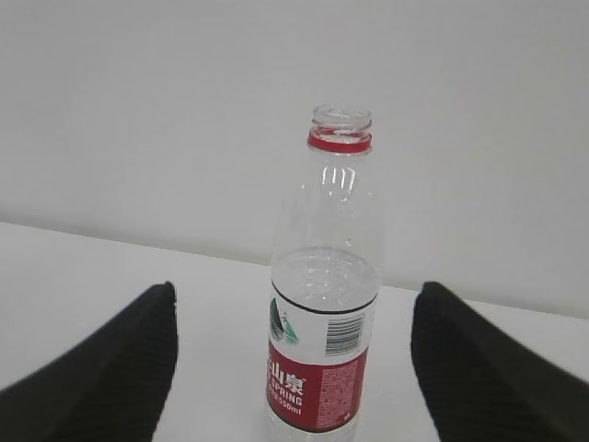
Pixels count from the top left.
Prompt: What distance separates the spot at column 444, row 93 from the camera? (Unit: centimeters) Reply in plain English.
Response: 40 centimeters from the camera.

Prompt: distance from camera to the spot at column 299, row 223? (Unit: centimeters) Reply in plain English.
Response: I'd estimate 23 centimeters.

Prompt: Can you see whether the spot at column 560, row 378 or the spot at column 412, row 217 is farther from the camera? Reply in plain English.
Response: That's the spot at column 412, row 217.

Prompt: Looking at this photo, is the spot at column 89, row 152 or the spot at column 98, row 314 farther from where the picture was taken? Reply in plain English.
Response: Looks like the spot at column 89, row 152.

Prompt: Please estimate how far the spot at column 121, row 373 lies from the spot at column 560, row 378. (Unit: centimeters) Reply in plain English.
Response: Approximately 8 centimeters.

